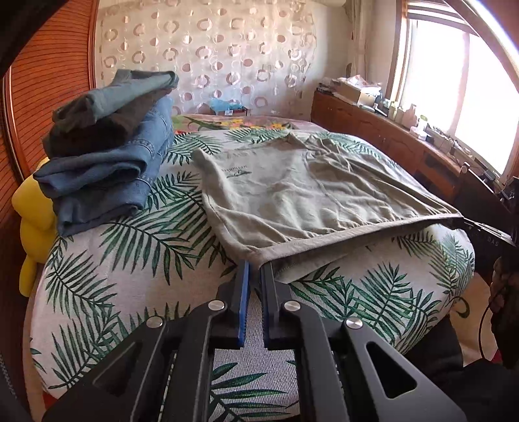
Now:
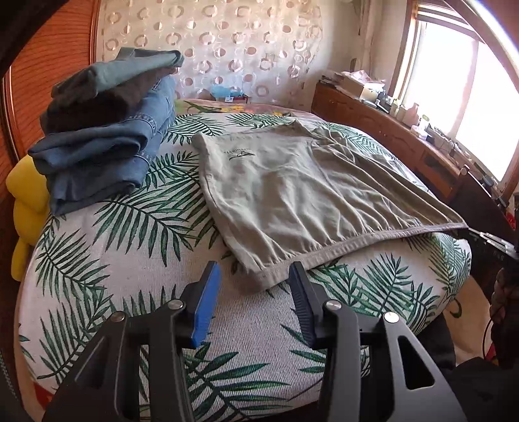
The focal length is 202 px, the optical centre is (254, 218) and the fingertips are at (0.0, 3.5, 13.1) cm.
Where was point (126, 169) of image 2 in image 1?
[129, 192]
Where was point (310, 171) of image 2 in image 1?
[306, 184]
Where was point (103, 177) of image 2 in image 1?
[106, 200]
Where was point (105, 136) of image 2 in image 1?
[106, 162]
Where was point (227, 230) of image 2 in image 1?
[230, 246]
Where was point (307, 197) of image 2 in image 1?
[305, 209]
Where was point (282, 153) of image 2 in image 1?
[278, 168]
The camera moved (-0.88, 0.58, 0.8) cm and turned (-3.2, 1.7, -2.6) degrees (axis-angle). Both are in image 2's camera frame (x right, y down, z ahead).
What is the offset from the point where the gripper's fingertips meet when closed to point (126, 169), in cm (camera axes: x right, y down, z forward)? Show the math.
Match in image 1: (129, 192)
Lens distortion: too large to triangulate
Depth by eye ≈ 17.1 cm
Right of the camera ≈ -13.0 cm
Down from the camera ≈ -5.0 cm
Offset = (right, down, depth) - fingertips = (-13.0, -5.0, 17.1) - (0.0, 3.5, 13.1) = (-13.0, -8.5, 4.0) cm
Would the fingertips close on that exact spot? no
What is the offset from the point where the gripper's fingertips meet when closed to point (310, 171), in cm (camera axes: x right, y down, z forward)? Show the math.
Match in image 1: (306, 184)
Lens distortion: small
Without the rotation = (306, 184) rotated by (3.2, -1.7, 2.6) degrees = (302, 175)
Parallax in x = 302 - 310 = -8 px, too small to triangulate
Depth by eye ≈ 24.1 cm
Right of the camera ≈ 7.1 cm
Down from the camera ≈ -5.9 cm
Offset = (right, down, depth) - fingertips = (7.1, -5.9, 24.1) - (0.0, 3.5, 13.1) = (7.1, -9.4, 11.0) cm
Would the fingertips close on that exact spot? no
